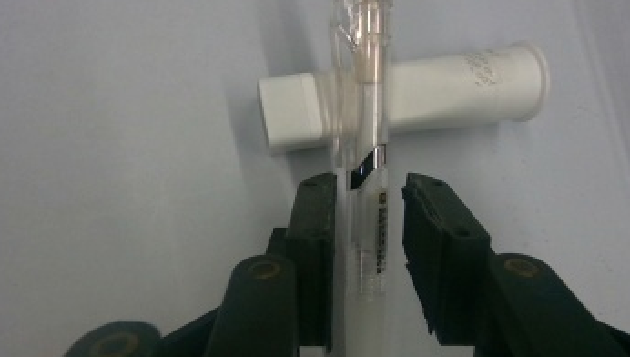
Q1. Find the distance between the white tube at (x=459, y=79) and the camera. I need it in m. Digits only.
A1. 0.12

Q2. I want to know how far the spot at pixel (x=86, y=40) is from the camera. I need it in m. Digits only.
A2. 0.12

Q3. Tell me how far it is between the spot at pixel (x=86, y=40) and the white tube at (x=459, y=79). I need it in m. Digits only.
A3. 0.11

